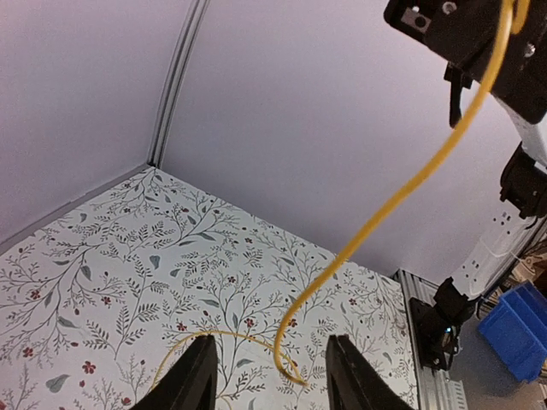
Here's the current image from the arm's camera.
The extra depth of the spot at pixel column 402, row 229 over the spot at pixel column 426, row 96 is 13.7 centimeters.
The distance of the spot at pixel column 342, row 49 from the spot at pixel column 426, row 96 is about 20.8 centimeters.
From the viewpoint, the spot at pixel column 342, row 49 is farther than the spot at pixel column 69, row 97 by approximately 17.2 centimeters.
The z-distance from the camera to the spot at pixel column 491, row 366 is 48.5 centimeters.
